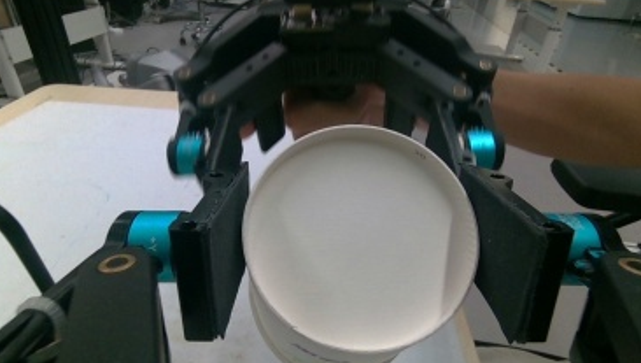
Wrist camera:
Can you tell how far point [393, 283] is from the camera? About 2.9 inches
Please report the distance between the lens and point [56, 232]. About 12.5 inches
Report the depth value at point [556, 65]. About 137.5 inches
